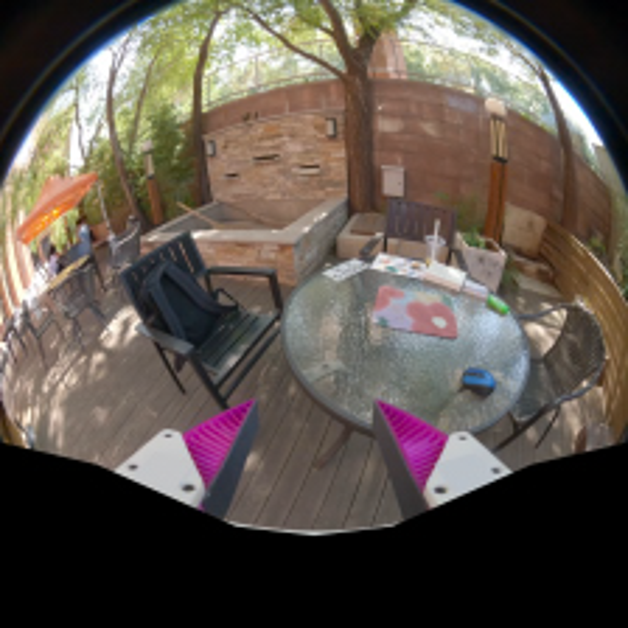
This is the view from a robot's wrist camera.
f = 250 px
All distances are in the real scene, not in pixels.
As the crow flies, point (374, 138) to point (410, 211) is 2.31 meters.
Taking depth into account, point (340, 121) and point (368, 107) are 0.51 meters apart.
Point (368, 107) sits 2.47 meters from the camera.
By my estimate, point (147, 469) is 0.06 meters from the camera.
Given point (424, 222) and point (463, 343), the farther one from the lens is point (424, 222).
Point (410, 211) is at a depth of 1.43 meters.
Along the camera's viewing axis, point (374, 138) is 2.79 meters out.
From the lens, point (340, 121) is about 2.59 meters away.
